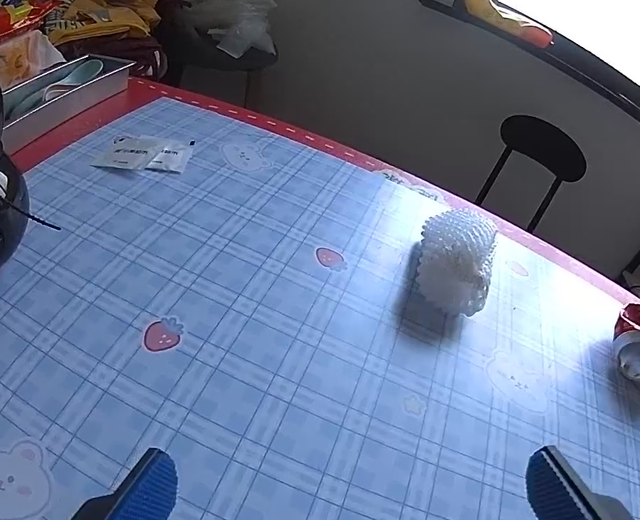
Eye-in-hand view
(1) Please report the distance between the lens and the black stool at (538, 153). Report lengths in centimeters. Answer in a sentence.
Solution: The distance between the lens and the black stool at (538, 153) is 99.9 centimeters.
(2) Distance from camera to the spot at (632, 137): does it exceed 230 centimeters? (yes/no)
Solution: no
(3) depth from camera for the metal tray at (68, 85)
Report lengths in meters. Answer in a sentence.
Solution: The z-distance from the camera to the metal tray at (68, 85) is 0.455 meters.
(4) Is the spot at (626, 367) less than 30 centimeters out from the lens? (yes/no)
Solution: no
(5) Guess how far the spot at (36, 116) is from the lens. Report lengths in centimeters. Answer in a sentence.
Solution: The estimated depth of the spot at (36, 116) from the camera is 38.8 centimeters.
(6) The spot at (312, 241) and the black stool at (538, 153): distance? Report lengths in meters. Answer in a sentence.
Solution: The straight-line distance between the spot at (312, 241) and the black stool at (538, 153) is 0.871 meters.
